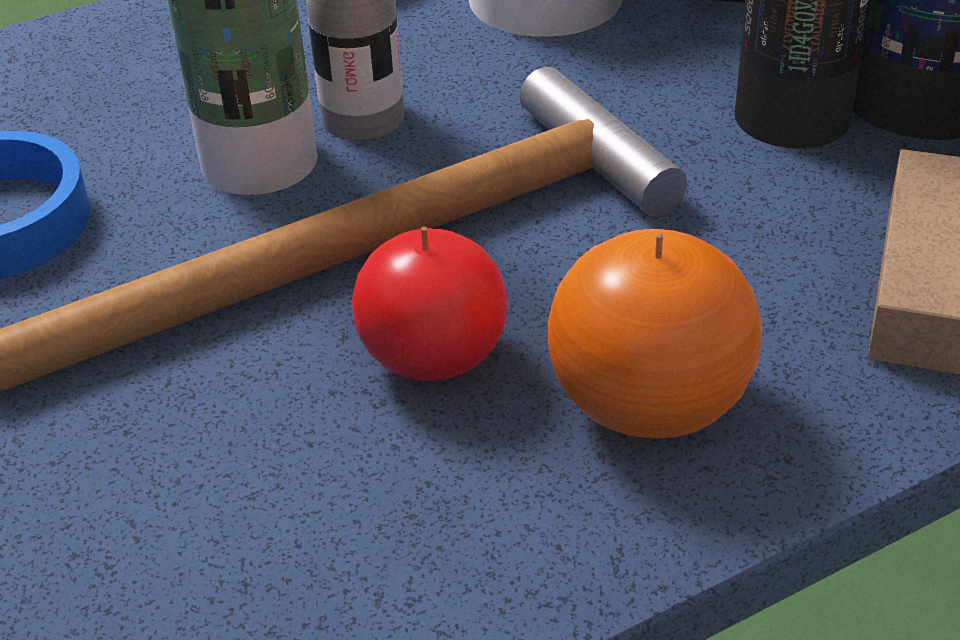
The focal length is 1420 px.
Please determine how far apart the point at (x=163, y=40) and the hammer near (x=353, y=230) are.

Straight line: 25.2cm.

Camera-to-hammer near (x=353, y=230) range?

That's 65.1cm.

What depth would a depth sensor at the camera report for the point at (x=236, y=178)?

70.5cm.

Check which of the point at (x=394, y=539) and the point at (x=364, y=7) is farther from the camera.

The point at (x=364, y=7) is more distant.

please estimate depth for the point at (x=756, y=429)

Depth: 57.5cm.

Range to the point at (x=603, y=247)?

55.3cm or so.

In this picture, how far from the camera is the point at (x=163, y=40)?

Its depth is about 83.1cm.

How far from the camera would you say the point at (x=470, y=164) is?

I'd estimate 67.9cm.

